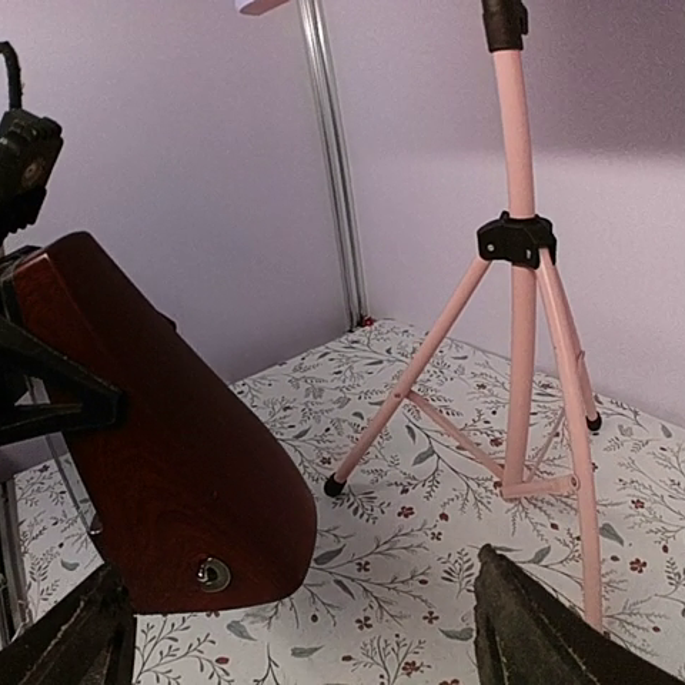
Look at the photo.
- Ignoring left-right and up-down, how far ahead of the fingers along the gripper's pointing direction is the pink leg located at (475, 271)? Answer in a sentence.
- To be level with the pink leg located at (475, 271), the gripper must still advance 26.1cm.
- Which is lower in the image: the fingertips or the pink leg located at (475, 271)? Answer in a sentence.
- In the image, the fingertips appear lower than the pink leg located at (475, 271).
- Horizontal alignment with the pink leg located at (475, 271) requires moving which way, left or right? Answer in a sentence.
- In the photo, the pink leg located at (475, 271) is found to the right of the gripper.
